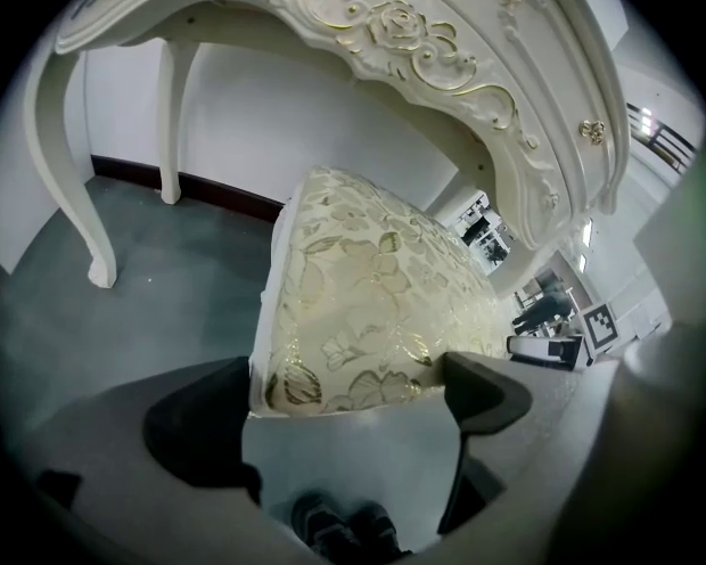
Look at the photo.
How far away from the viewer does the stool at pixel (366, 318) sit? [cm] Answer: 10.2 cm
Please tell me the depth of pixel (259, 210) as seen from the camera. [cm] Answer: 54.3 cm
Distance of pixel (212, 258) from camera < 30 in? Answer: Yep
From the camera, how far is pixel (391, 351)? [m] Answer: 0.100 m
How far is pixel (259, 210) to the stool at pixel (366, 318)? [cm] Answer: 62.6 cm
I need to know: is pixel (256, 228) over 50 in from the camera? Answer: Nope
